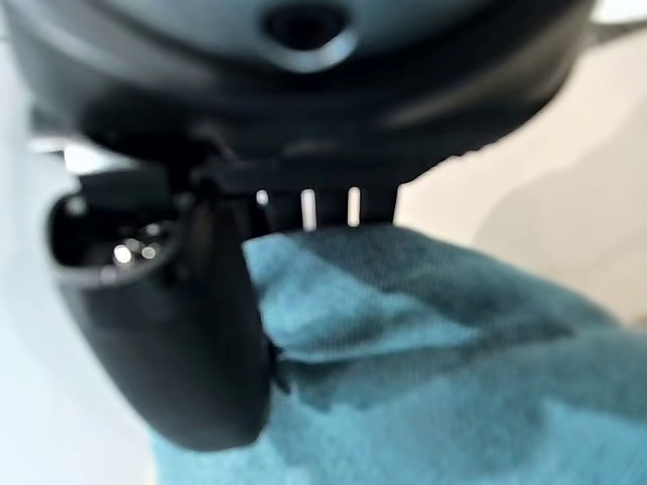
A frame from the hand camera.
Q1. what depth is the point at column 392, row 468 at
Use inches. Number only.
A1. 3.7

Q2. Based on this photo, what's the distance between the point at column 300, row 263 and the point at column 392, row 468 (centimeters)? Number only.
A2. 7.1

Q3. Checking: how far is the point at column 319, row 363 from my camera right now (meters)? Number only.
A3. 0.099

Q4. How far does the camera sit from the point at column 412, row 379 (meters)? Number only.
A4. 0.097

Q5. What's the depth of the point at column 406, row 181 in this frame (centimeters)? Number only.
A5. 7.6

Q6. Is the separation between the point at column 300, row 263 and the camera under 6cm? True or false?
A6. False

